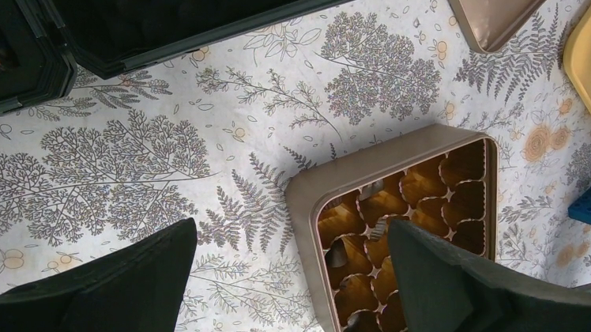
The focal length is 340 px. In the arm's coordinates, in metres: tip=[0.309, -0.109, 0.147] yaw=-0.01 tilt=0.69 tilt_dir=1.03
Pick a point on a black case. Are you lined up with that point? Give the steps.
Black case: at (46, 20)
Going straight down, the gripper lands at: (229, 163)
Error right in the image ≈ -0.095 m
Error up in the image ≈ 0.091 m
Image right, in the arm's axes = (cos(yaw), sin(yaw)) = (cos(-0.01), sin(-0.01)) = (1.000, -0.010)
Image up, in the arm's axes = (-sin(yaw), cos(yaw)) = (0.010, 1.000)
Move = error right × image right + error up × image up = -0.095 × (1.000, -0.010) + 0.091 × (0.010, 1.000) = (-0.094, 0.092) m
Target = tip + move = (0.309, -0.109) + (-0.094, 0.092) = (0.215, -0.017) m
Distance to move = √((-0.094)² + 0.092²) = 0.132 m
Lined up (within 0.02 m)? 0.132 ≥ 0.02, so no
